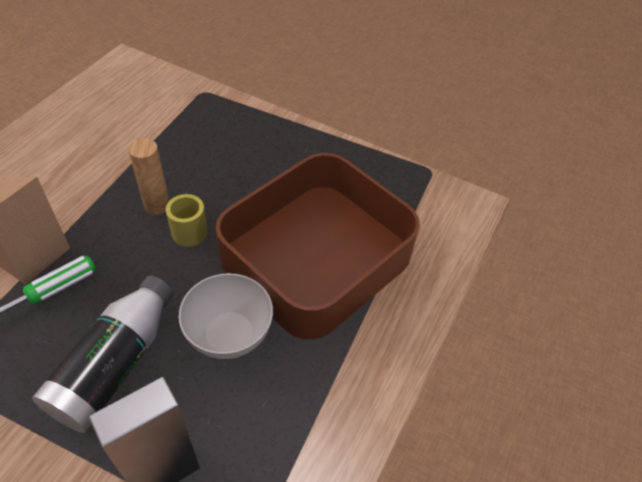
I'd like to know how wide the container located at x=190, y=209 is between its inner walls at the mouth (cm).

2.9 centimeters.

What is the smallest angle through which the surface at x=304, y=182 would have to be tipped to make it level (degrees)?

90°.

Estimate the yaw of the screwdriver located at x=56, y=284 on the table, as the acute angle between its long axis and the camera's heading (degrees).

47°.

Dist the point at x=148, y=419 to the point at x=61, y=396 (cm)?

12.8 centimeters.

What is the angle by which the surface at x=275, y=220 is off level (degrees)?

1°.

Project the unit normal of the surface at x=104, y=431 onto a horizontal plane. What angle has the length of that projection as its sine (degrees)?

0°.

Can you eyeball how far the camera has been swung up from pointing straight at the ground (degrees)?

38°.

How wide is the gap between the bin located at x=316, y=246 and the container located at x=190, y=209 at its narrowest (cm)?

2.4 centimeters.

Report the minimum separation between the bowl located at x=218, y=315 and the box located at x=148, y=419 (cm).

6.6 centimeters.

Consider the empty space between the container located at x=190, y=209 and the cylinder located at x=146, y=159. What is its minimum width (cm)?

2.3 centimeters.

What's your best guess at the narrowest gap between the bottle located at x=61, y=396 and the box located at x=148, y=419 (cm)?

4.8 centimeters.

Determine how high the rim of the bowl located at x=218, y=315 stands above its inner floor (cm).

3.6 centimeters.

